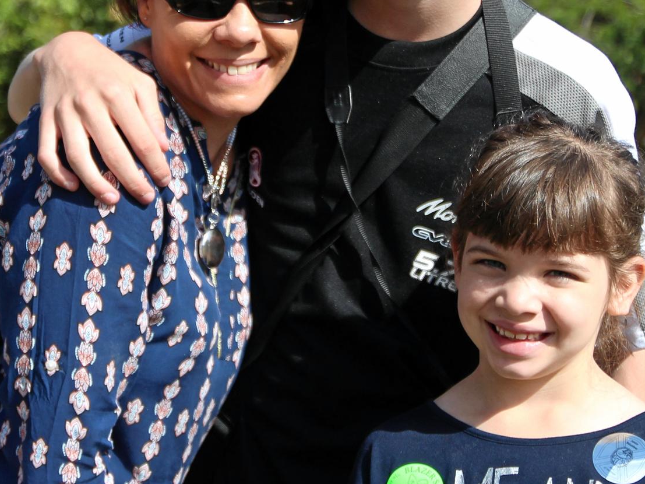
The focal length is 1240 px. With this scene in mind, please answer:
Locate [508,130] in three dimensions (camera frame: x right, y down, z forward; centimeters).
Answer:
(30, -18, 199)

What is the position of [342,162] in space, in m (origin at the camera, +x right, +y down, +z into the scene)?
(0.03, -0.14, 2.11)

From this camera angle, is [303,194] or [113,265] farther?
[303,194]

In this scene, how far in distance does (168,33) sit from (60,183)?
37cm

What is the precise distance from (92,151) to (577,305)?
75 centimetres

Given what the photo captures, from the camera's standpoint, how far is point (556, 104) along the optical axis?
208 cm

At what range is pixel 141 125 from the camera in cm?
174

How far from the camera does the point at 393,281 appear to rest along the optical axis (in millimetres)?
2135

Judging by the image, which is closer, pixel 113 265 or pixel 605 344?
pixel 113 265

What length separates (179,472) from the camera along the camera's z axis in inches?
77.0

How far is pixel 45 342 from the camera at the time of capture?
1.65 metres

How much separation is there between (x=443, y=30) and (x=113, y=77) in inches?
24.1

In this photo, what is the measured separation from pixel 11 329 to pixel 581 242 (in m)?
0.84

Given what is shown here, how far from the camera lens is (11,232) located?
1.69m

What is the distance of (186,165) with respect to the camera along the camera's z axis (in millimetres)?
1884

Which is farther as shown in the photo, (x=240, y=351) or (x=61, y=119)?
(x=240, y=351)

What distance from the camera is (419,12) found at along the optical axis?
6.90ft

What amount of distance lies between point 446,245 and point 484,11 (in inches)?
16.0

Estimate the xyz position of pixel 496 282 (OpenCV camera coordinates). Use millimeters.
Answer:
(262, 60, 1880)

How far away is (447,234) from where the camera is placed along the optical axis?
2111 mm

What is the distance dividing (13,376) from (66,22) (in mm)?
20561
